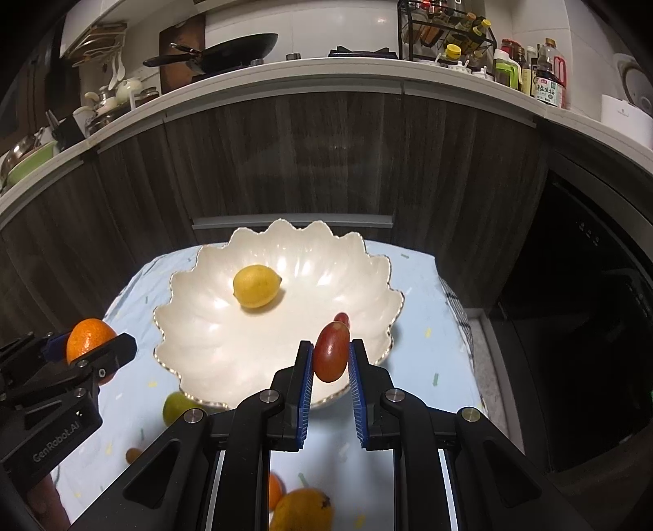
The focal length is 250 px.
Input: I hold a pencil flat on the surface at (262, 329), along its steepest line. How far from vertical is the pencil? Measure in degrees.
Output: 86 deg
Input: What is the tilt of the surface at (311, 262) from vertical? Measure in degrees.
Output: 46 deg
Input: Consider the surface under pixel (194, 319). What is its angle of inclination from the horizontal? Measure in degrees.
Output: 52 deg
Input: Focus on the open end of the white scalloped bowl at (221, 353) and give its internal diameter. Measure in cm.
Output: 26.5 cm
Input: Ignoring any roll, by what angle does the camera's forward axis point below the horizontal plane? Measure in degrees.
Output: 39 deg
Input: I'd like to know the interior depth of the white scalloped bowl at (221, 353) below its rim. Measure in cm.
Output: 6.4 cm
